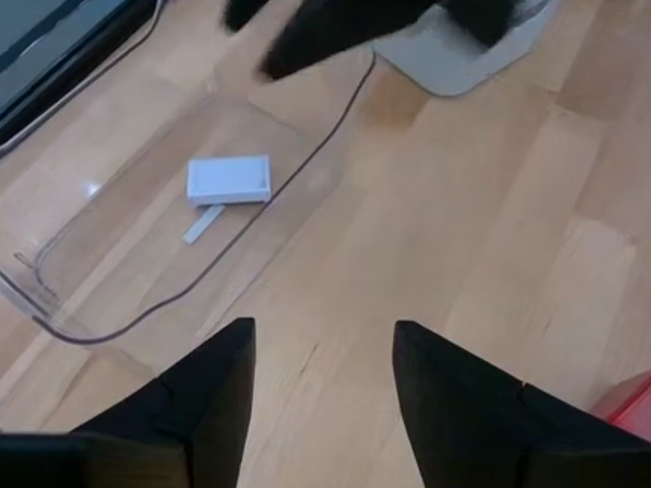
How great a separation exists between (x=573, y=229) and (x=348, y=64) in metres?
0.240

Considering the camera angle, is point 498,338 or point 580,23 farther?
point 580,23

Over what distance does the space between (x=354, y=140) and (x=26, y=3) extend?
209.5 centimetres

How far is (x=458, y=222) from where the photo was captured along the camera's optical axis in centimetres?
37.7

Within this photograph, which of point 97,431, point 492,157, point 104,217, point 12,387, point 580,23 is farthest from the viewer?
point 580,23

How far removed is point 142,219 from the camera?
370 millimetres

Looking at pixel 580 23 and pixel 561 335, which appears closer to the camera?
pixel 561 335

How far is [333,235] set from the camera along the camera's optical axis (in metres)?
0.367

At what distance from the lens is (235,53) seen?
464 mm

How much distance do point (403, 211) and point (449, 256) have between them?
0.161 ft

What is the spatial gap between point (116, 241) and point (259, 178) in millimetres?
120

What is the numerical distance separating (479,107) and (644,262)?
0.175m

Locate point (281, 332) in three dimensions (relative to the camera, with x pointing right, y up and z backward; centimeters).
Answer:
(-3.1, -6.0, -32.9)

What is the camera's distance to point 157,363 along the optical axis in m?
0.314

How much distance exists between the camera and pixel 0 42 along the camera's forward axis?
175.1cm

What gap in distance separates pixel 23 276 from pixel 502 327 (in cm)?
34.4

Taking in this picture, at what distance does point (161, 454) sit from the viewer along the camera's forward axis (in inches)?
1.85

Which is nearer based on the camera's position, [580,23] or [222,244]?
[222,244]

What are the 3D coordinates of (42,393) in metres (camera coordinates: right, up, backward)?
(-0.186, -0.099, -0.301)

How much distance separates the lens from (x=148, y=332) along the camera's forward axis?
325 mm

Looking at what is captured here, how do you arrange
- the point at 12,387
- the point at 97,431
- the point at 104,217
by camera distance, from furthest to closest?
the point at 104,217, the point at 12,387, the point at 97,431

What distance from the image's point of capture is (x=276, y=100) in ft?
1.428

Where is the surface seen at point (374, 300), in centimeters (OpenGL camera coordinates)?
(3.3, -3.9, -34.3)
